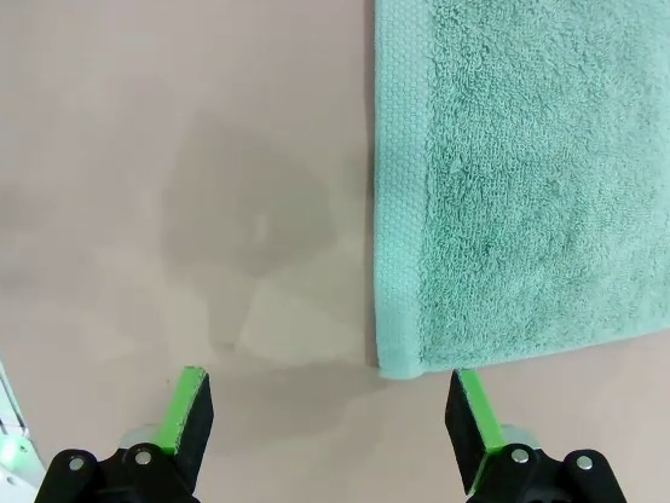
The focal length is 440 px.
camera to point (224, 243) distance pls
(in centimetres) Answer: 14.5
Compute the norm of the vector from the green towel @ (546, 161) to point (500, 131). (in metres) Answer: 0.023
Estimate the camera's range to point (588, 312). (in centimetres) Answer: 17.2
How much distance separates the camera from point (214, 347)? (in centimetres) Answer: 15.7
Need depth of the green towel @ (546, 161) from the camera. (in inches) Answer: 5.8
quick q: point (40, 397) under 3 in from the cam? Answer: No
